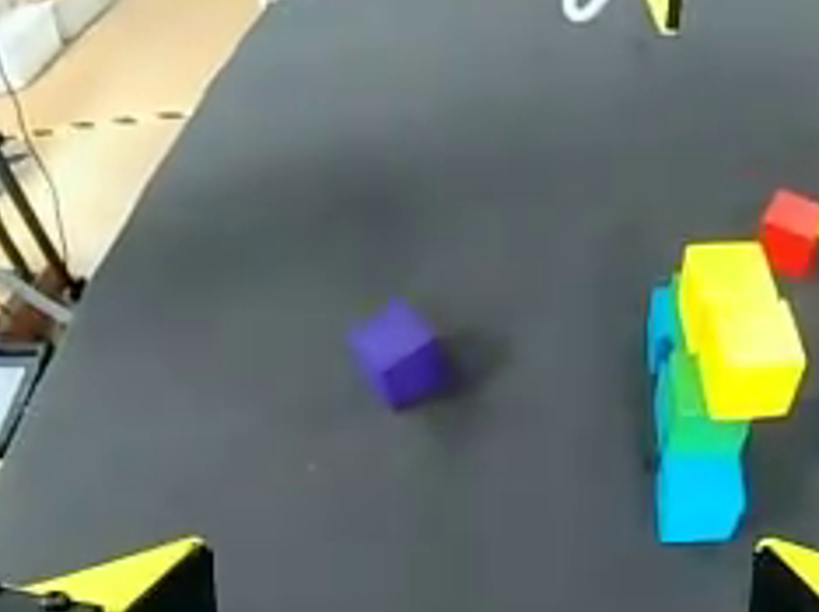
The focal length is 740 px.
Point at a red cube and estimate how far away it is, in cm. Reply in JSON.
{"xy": [792, 215], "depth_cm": 37.2}
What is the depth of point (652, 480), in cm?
30.3
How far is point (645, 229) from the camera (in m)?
0.41
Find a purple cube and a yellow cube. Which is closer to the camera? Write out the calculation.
Purple cube: at (404, 361), depth ≈ 32.6 cm
Yellow cube: at (754, 351), depth ≈ 23.5 cm
Comparison: 23.5 < 32.6
Closer to the camera: yellow cube
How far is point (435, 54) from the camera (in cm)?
57.9
